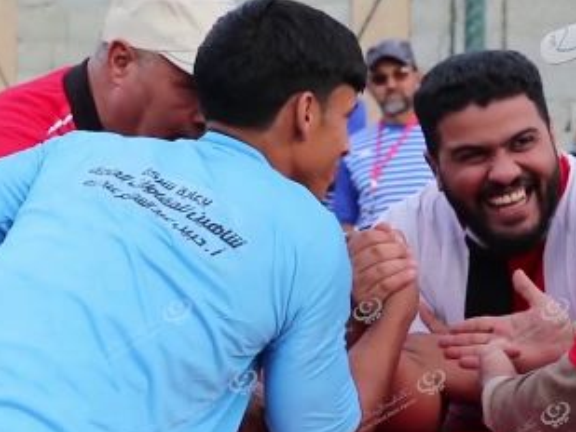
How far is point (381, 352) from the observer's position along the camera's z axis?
2959mm

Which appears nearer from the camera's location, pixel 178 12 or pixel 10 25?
pixel 178 12

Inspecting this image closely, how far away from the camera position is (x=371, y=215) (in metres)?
7.24

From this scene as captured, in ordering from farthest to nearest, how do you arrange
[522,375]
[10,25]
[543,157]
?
1. [10,25]
2. [543,157]
3. [522,375]

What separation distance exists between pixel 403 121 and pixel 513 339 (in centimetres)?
455

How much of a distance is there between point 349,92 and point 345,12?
9196mm

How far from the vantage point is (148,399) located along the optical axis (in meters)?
2.47

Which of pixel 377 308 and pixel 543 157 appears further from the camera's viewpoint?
pixel 543 157

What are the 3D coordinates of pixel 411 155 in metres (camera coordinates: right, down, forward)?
(0.54, -0.27, 7.43)

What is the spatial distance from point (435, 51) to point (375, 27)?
1.49ft

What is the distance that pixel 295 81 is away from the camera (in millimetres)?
2724

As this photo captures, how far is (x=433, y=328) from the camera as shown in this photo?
3504 millimetres

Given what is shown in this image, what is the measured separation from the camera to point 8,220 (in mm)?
2716

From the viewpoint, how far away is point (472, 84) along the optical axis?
3.66 meters

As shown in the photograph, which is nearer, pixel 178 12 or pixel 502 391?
pixel 502 391

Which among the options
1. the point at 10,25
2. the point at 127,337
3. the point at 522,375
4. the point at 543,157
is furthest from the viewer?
the point at 10,25

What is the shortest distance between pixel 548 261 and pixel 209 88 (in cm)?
113

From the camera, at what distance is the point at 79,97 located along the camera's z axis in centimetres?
367

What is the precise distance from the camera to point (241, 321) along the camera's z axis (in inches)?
99.1

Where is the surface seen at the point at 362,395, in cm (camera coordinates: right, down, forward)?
(13, 31, 290)

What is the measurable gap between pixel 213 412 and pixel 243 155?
410 millimetres

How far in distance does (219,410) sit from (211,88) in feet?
1.74

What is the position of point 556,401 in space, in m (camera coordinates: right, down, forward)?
(0.41, 0.29, 2.59)
